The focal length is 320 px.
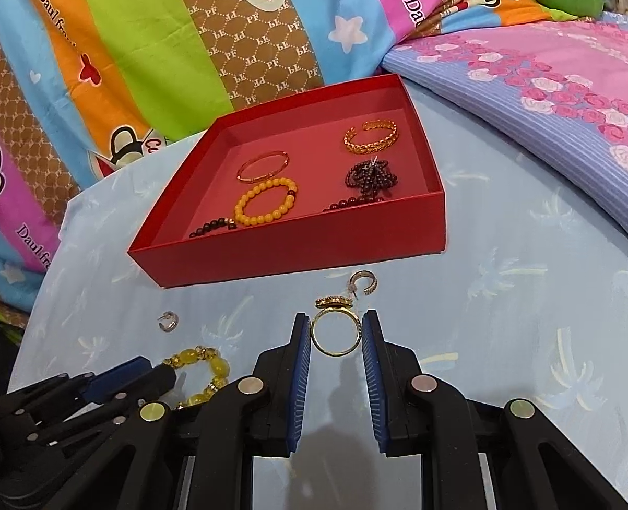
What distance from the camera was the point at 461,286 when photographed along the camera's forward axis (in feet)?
0.596

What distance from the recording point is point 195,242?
0.214 m

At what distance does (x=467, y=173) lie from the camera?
0.809ft

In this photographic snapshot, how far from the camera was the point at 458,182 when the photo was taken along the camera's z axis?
0.242 m

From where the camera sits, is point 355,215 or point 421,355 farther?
point 355,215

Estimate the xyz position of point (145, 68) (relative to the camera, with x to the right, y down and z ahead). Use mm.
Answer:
(-261, -276, 381)

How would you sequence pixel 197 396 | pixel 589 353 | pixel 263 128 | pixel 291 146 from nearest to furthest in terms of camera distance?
pixel 589 353 → pixel 197 396 → pixel 291 146 → pixel 263 128

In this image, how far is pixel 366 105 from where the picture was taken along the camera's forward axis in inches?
14.08

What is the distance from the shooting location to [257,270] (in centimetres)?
23.3

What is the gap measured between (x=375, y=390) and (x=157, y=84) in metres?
0.505

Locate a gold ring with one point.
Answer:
(336, 331)

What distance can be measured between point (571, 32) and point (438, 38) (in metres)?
0.280

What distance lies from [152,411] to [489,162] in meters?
0.290

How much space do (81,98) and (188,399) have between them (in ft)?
1.715

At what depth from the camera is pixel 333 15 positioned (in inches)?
14.72

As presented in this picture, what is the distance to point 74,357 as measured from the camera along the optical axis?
0.821 ft

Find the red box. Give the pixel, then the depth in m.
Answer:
[313, 248], 0.209 m

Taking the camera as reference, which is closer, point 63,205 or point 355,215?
point 355,215

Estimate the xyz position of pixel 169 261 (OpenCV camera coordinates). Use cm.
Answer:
(-11.3, 0.5, 23.4)
